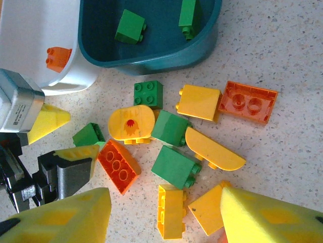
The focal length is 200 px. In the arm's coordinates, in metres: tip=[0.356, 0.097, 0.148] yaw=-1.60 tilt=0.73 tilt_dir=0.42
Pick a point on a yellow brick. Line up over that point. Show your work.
Yellow brick: at (171, 209)
Spot straight below the gripper: (210, 176)
Offset right in the picture ≈ -0.036 m
Offset up in the picture ≈ -0.031 m
Picture right, in the arm's axes = (cos(yaw), sin(yaw)) = (cos(-1.60), sin(-1.60)) = (-0.029, -1.000)
Picture up, in the arm's axes = (-sin(yaw), cos(yaw)) = (1.000, -0.029)
Move = offset right · picture right + offset up · picture up = -0.036 · (-0.029, -1.000) + (-0.031) · (1.000, -0.029) = (-0.030, 0.037) m
Goal = tip + move = (0.356, 0.097) + (-0.030, 0.037) = (0.326, 0.134) m
Length of the move = √((-0.030)² + 0.037²) = 0.048 m
Lined up to begin with (within 0.02 m)? 0.048 ≥ 0.02, so no
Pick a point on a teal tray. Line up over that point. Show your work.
Teal tray: at (152, 58)
Spot straight below the gripper: (210, 176)
Offset right in the picture ≈ -0.038 m
Offset up in the picture ≈ 0.113 m
Picture right, in the arm's axes = (cos(yaw), sin(yaw)) = (cos(-1.60), sin(-1.60)) = (-0.029, -1.000)
Picture up, in the arm's axes = (-sin(yaw), cos(yaw)) = (1.000, -0.029)
Move = offset right · picture right + offset up · picture up = -0.038 · (-0.029, -1.000) + 0.113 · (1.000, -0.029) = (0.114, 0.035) m
Goal = tip + move = (0.356, 0.097) + (0.114, 0.035) = (0.470, 0.132) m
Length of the move = √(0.114² + 0.035²) = 0.119 m
Lined up to begin with (within 0.02 m)? 0.119 ≥ 0.02, so no
